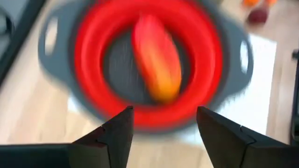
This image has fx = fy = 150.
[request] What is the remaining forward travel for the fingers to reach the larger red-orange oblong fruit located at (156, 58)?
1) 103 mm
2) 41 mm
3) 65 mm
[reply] 1
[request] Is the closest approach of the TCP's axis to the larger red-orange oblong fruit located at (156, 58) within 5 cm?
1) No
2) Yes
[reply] 2
